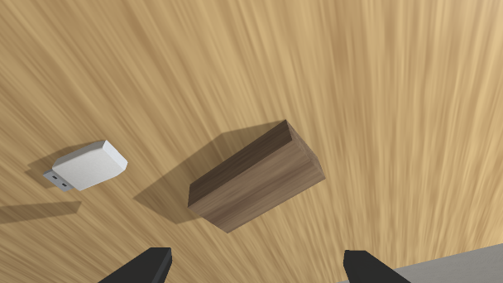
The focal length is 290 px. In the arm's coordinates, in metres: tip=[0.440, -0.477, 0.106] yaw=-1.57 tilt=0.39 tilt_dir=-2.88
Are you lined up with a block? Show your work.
Block: at (256, 179)
Going straight down, the gripper lands at: (248, 176)
Gap right in the picture ~ 0.004 m
Gap up in the picture ~ -0.002 m
Picture right, in the arm's axes = (cos(yaw), sin(yaw)) = (cos(-1.57), sin(-1.57)) = (0.001, -1.000)
Picture up, in the arm's axes = (-sin(yaw), cos(yaw)) = (1.000, 0.001)
Move = gap right * picture right + gap up * picture up = 0.004 * (0.001, -1.000) + (-0.002) * (1.000, 0.001) = (-0.002, -0.004) m
New position = tip + move = (0.440, -0.477) + (-0.002, -0.004) = (0.438, -0.481) m
Distance to move = sqrt((-0.002)**2 + (-0.004)**2) = 0.004 m
Lined up (within 0.02 m)? 0.004 < 0.02, so yes
